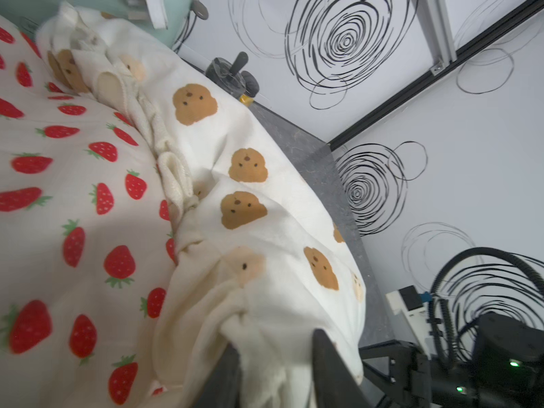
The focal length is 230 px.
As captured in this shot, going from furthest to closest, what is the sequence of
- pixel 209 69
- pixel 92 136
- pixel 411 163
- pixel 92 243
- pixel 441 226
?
1. pixel 411 163
2. pixel 441 226
3. pixel 209 69
4. pixel 92 136
5. pixel 92 243

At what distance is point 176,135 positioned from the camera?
21.8cm

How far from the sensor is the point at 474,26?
57.1cm

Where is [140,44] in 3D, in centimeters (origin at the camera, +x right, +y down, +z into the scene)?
(-13.2, -15.2, 23.6)

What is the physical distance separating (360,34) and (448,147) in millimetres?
394

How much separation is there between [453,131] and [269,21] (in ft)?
1.908

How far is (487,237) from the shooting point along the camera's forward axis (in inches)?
22.46

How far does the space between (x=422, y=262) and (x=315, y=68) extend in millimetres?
607

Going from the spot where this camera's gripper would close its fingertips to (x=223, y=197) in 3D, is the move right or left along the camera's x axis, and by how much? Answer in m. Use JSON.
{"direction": "left", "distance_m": 0.044}

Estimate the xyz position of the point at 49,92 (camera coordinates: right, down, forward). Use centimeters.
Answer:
(-19.0, -8.9, 20.1)

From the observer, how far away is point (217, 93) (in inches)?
9.82

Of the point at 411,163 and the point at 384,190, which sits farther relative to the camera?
the point at 384,190

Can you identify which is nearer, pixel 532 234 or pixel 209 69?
pixel 209 69

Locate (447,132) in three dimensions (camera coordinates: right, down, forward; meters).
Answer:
(0.519, -0.197, 0.659)

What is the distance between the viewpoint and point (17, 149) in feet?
0.442

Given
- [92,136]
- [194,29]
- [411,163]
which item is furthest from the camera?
[411,163]

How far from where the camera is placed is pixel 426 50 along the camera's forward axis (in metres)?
0.621

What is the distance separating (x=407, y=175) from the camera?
725 mm

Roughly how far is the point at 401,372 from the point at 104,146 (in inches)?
15.37

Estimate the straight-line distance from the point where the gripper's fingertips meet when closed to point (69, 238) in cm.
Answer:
11.1

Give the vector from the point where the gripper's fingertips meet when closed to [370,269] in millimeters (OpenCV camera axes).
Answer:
(312, 143, 620)

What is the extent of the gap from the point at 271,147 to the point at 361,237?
656 millimetres

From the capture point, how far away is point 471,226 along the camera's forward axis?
59.6cm

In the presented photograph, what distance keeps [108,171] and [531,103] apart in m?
0.863

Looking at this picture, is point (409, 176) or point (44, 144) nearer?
point (44, 144)

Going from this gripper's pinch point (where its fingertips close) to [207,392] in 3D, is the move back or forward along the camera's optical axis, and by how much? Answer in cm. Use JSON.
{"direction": "back", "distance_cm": 3.3}

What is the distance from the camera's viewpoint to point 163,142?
21.2 centimetres
